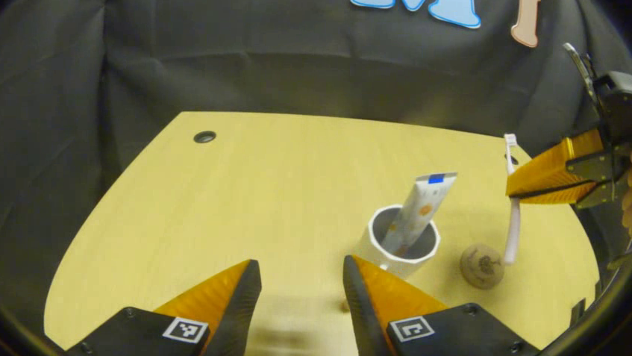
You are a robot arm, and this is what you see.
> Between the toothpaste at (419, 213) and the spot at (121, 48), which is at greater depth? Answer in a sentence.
The spot at (121, 48) is more distant.
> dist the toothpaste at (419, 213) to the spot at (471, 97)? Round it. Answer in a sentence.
I'd say 78 cm.
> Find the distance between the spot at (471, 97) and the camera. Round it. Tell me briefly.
70 cm from the camera.
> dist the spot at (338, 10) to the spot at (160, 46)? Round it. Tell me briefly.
Looks like 63 cm.
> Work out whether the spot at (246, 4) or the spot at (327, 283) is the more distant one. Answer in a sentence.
The spot at (246, 4) is more distant.
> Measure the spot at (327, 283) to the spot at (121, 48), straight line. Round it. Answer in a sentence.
It comes to 109 cm.
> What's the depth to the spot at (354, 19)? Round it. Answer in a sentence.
It's about 56 cm away.
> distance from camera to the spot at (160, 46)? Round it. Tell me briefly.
Approximately 58 cm.
